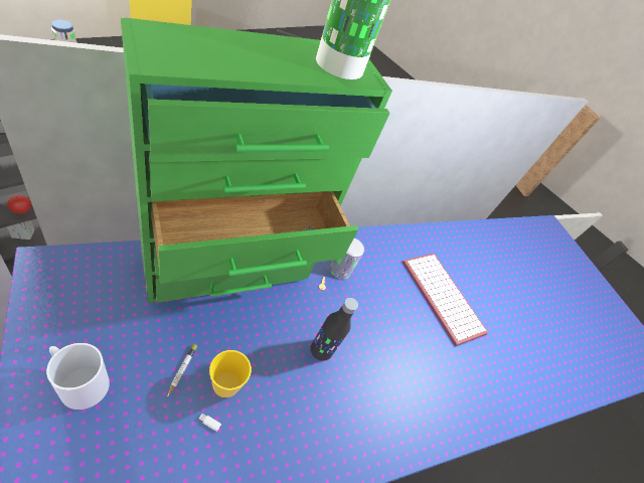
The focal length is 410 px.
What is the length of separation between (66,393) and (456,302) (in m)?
1.01

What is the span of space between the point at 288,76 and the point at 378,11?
0.17 meters

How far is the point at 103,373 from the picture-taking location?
0.78 meters

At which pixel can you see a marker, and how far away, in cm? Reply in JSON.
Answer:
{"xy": [182, 368], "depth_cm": 89.7}

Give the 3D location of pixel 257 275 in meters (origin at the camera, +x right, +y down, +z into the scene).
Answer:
(-0.164, 0.085, 1.029)

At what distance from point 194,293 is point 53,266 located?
0.34 meters

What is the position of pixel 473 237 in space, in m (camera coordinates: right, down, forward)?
(0.550, -0.013, 1.476)

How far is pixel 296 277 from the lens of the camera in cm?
110.7

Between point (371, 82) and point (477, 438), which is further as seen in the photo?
point (477, 438)

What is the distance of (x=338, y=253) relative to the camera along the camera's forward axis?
883 mm

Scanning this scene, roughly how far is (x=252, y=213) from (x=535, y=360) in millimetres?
936

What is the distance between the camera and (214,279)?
97.7 cm

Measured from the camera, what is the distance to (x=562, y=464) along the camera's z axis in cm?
200.7

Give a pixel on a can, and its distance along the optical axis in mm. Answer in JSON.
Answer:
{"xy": [349, 261], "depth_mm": 1117}

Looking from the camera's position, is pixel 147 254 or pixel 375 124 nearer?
pixel 375 124

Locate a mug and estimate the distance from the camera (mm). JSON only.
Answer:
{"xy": [77, 372], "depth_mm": 841}

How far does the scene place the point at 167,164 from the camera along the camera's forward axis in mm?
662

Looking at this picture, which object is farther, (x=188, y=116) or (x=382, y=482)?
(x=382, y=482)

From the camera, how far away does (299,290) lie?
1.12 metres

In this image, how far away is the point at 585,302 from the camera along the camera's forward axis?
1.43 metres

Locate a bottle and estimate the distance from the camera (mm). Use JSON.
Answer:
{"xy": [333, 331], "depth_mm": 907}
